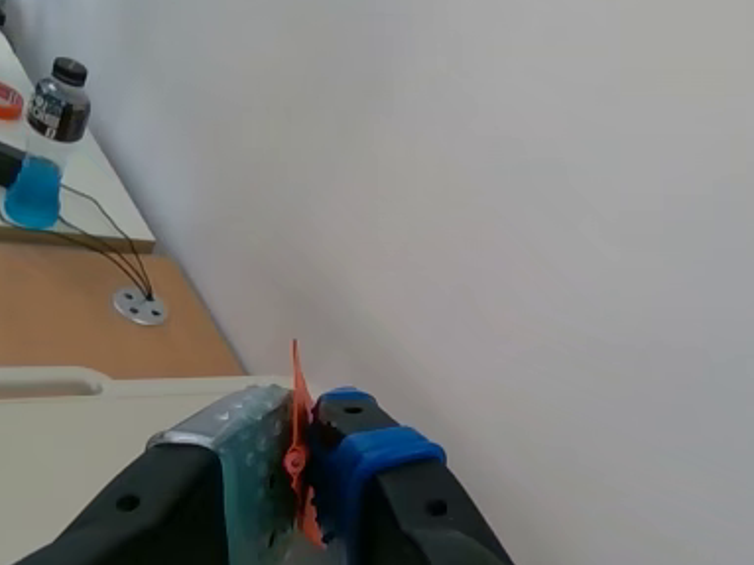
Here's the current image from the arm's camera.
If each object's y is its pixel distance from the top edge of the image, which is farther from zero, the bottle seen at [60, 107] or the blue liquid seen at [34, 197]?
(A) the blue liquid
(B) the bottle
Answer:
A
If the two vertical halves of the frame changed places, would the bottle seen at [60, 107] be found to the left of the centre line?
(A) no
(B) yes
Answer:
A
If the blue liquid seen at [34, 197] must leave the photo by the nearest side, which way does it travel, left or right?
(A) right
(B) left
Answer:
B
